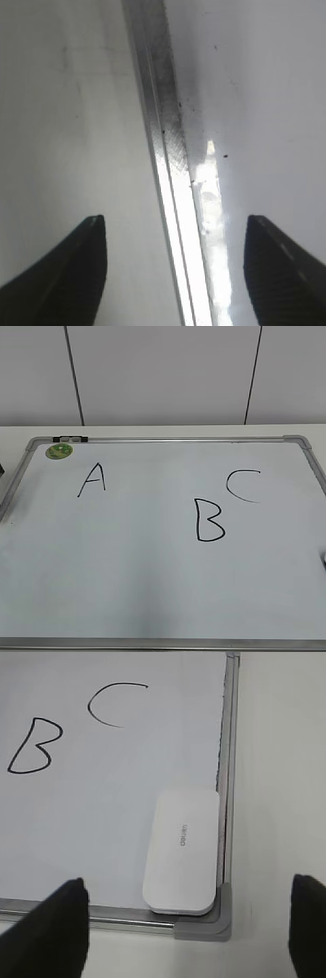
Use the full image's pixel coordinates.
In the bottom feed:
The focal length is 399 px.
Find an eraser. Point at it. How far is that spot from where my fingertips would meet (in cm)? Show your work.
Where the fingertips would meet: at (187, 905), depth ≈ 12.1 cm
Eraser: at (183, 849), depth ≈ 36.0 cm
Forward = object depth − fingertip depth = 36.0 − 12.1 = 23.9 cm
Right of the fingertips ≈ -0.7 cm
Down from the fingertips ≈ 0.0 cm
Straight-line distance = √(forward² + right² + down²) = √(23.9² + (-0.7)² + 0.0²) = 23.9 cm
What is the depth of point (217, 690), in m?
0.53
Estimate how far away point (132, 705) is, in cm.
50.9
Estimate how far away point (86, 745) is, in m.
0.47
